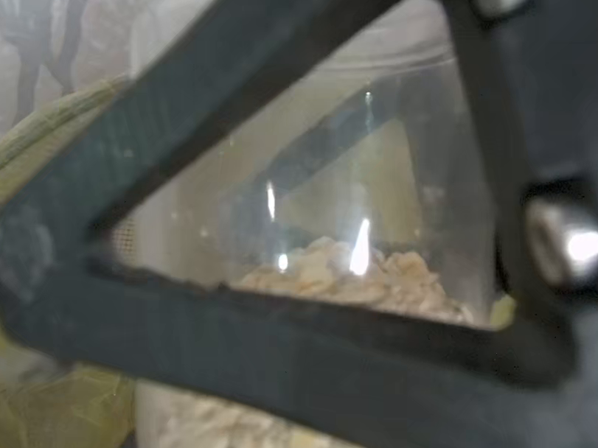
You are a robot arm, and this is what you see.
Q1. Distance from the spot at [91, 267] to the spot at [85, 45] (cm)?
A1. 36.9cm

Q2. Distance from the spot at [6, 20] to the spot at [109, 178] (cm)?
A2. 34.7cm

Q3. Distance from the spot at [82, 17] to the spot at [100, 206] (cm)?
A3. 36.1cm

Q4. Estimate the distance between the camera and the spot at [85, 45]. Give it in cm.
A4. 37.6cm

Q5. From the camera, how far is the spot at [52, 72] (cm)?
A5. 37.4cm

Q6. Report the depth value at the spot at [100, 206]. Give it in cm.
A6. 5.8cm

